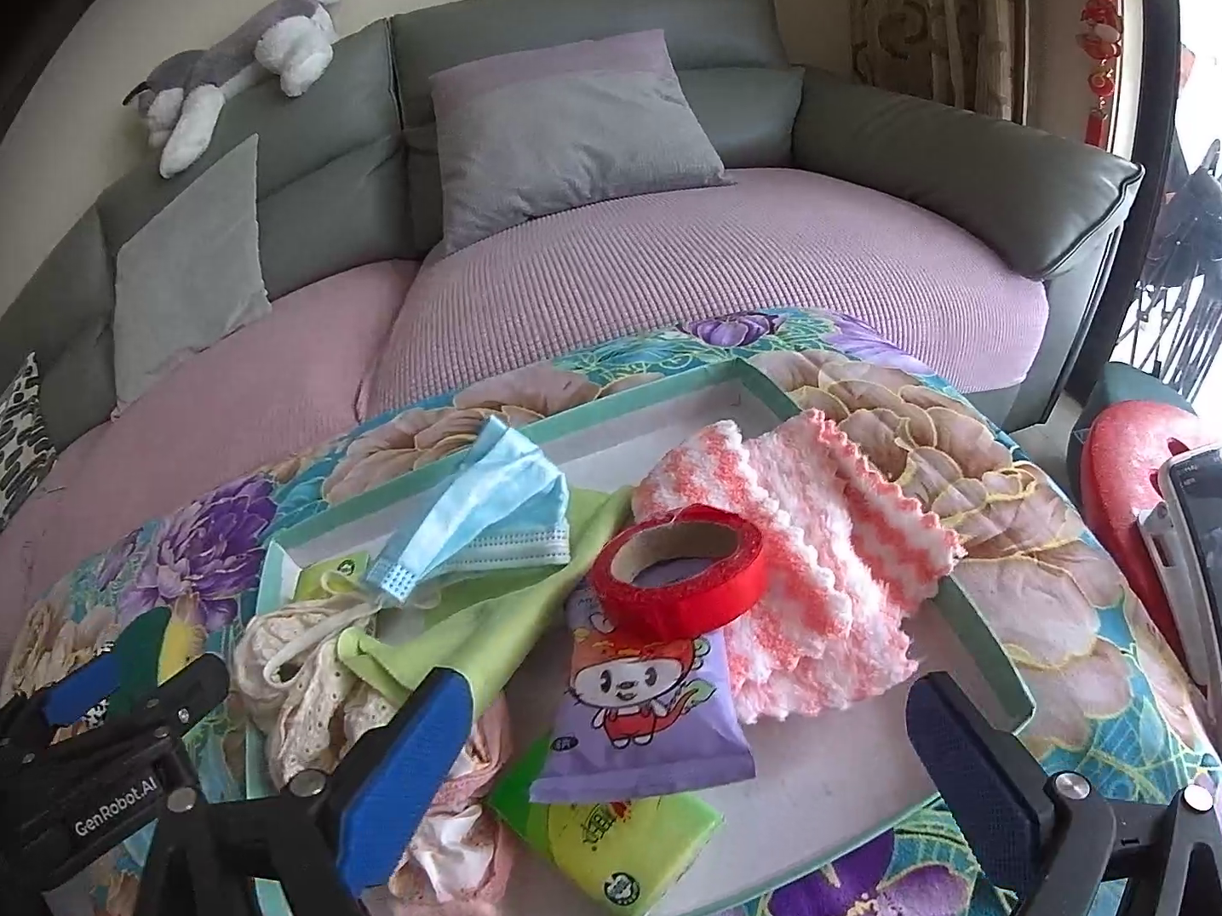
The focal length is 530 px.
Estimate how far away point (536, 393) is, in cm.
33.1
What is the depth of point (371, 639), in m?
0.17
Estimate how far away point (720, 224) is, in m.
0.51
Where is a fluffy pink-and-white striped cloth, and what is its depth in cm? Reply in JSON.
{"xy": [857, 554], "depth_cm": 19.1}
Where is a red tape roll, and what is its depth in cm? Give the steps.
Location: (701, 603)
Edge pixels: (601, 605), (761, 545)
Size in the image = sqrt((761 - 601)^2 + (605 - 545)^2) = 171 px
Real size: about 5.3 cm
Depth = focal length * real size / size in the image = 530 * 5.3 / 171 = 16.4 cm
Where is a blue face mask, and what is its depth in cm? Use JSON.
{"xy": [497, 515], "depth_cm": 19.3}
